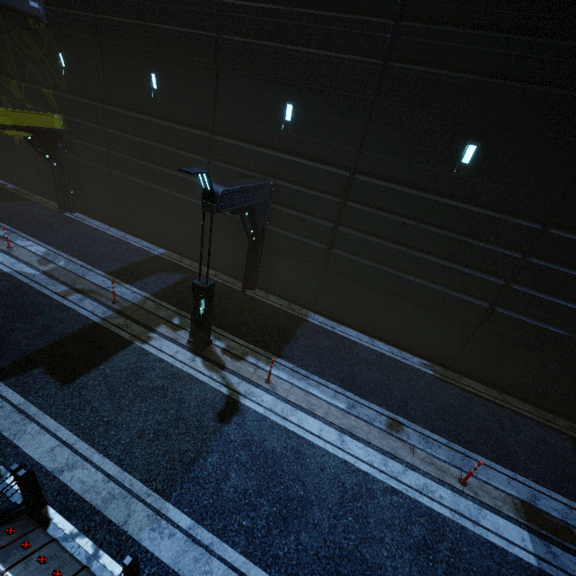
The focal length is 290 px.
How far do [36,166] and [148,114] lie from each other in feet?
31.4

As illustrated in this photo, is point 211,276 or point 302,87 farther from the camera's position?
point 211,276

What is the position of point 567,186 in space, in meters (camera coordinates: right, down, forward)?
(7.82, -2.83, 8.05)

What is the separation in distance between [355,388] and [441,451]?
9.23 feet

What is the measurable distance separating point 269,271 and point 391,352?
6246 mm

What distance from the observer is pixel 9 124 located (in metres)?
12.8

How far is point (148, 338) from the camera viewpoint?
31.1 ft

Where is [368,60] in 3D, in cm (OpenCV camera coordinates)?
(241, -680, 862)

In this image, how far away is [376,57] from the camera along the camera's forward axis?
8625mm

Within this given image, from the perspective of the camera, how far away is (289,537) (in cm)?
570

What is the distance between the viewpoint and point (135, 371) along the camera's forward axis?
8289 mm

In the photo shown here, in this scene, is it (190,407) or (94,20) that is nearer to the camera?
(190,407)

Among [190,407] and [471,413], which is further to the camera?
[471,413]

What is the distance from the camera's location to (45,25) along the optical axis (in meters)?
12.8

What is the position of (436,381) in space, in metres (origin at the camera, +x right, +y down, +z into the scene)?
(5.50, 3.44, 10.64)

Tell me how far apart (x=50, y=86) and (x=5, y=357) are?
14.5 m

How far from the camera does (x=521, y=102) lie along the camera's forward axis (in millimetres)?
7637

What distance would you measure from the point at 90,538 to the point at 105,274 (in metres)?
9.59

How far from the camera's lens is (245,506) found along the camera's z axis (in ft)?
19.7

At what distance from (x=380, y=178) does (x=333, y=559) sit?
1040cm

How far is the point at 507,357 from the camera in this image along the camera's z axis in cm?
1043

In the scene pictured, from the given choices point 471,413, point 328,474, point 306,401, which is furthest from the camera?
point 471,413

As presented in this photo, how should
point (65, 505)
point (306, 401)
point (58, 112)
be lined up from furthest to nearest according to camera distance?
point (58, 112) → point (306, 401) → point (65, 505)
